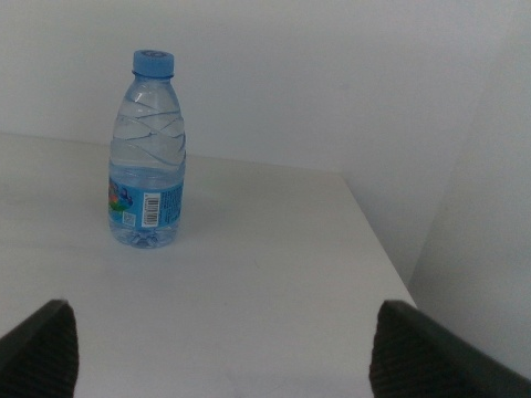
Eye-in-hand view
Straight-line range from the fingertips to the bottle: 310 millimetres.
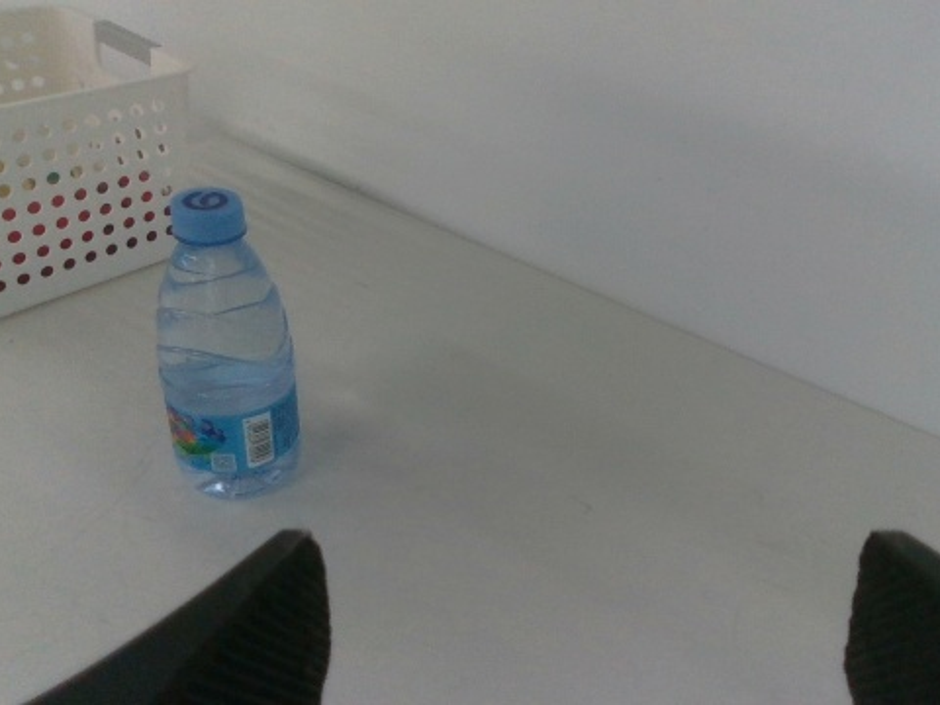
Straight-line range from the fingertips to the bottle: 339 millimetres.
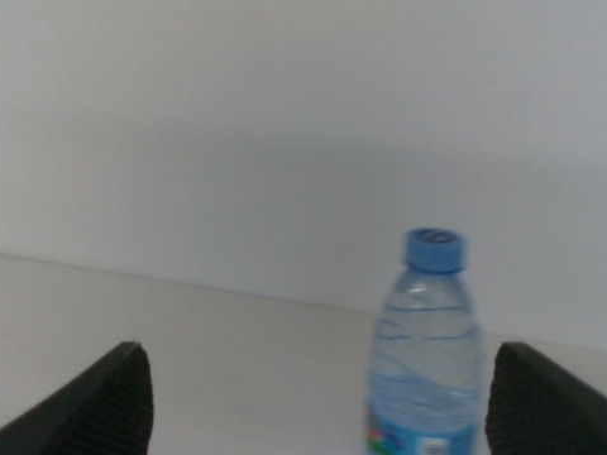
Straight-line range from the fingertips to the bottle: 219 millimetres.
